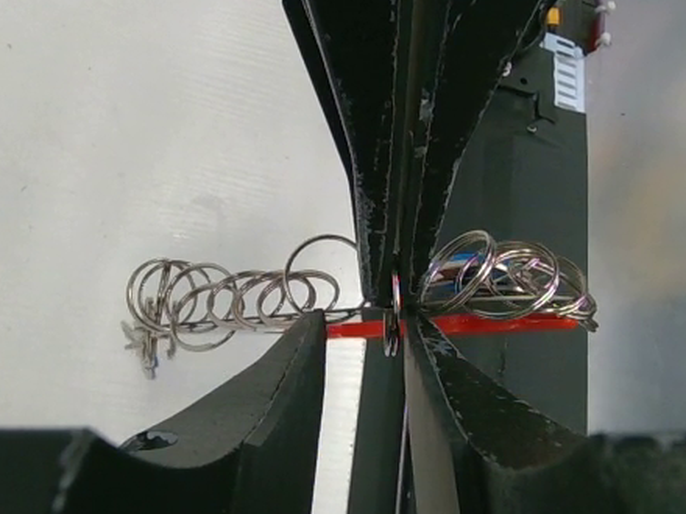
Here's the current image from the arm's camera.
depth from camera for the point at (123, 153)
about 39.8 cm
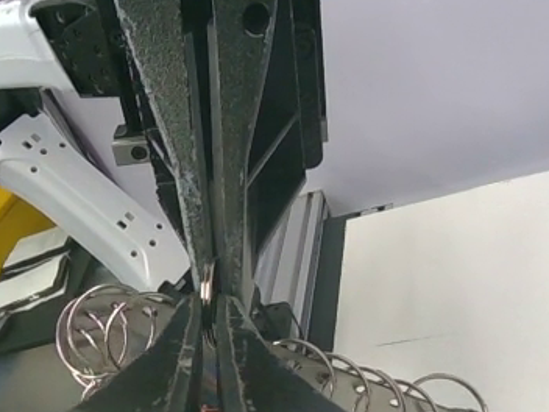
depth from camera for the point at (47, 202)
about 48.9 cm
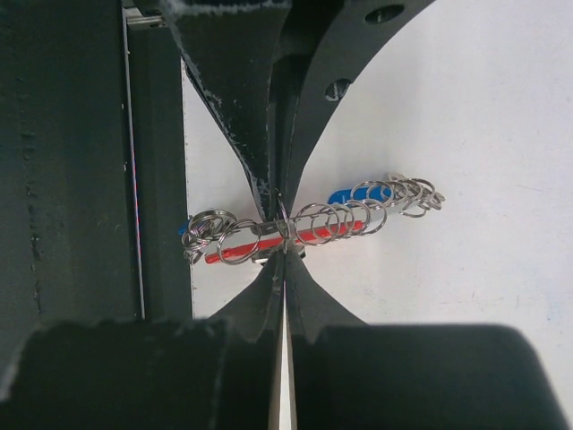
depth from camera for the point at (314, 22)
about 7.9 cm
